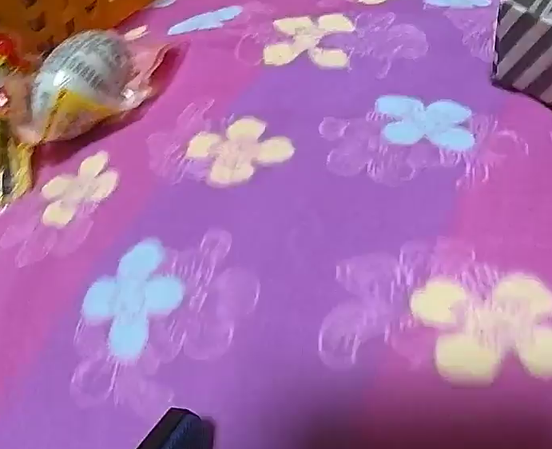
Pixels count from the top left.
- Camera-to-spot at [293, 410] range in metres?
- 0.110 m or so.
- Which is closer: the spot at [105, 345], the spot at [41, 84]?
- I'd say the spot at [105, 345].
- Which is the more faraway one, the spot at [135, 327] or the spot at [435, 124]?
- The spot at [435, 124] is the more distant one.
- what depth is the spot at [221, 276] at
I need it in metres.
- It's roughly 0.137 m from the lens.
